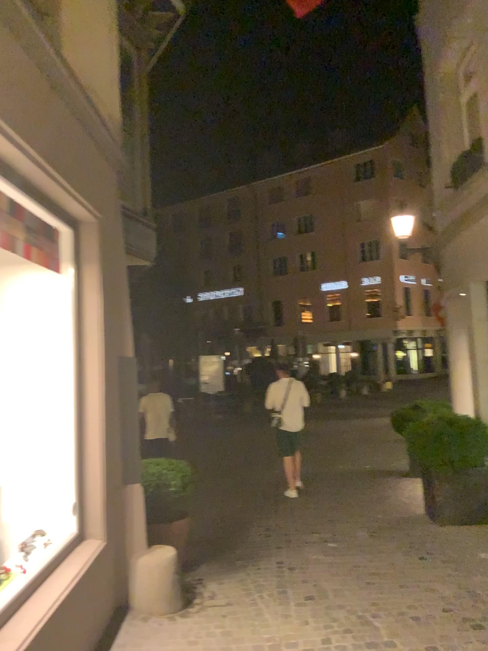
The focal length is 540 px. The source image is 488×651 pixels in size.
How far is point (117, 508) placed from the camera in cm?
400

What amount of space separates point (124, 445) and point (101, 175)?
6.55 ft

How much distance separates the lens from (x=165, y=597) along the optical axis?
3.93 m

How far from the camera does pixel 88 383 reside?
3887 mm

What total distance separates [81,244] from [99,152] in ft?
2.10

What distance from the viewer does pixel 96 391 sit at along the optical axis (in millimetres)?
3928

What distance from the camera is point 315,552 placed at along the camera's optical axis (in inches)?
192

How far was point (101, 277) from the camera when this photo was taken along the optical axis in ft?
13.0

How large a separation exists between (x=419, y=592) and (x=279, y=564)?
119 cm

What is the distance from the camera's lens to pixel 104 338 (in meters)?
3.99

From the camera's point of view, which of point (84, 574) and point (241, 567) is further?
point (241, 567)

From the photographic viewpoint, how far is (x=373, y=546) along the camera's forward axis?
493 centimetres

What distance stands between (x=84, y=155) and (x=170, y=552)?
9.47ft

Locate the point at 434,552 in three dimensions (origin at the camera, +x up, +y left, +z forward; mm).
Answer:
(-2049, -1684, 4770)

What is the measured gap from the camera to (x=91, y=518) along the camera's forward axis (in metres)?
3.76

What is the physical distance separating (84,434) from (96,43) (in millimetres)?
2662

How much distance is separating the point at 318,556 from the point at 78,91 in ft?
13.5

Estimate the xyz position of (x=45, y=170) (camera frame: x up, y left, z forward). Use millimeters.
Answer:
(780, 1040, 2863)

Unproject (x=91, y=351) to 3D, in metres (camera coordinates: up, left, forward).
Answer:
(-0.23, 1.09, 3.92)
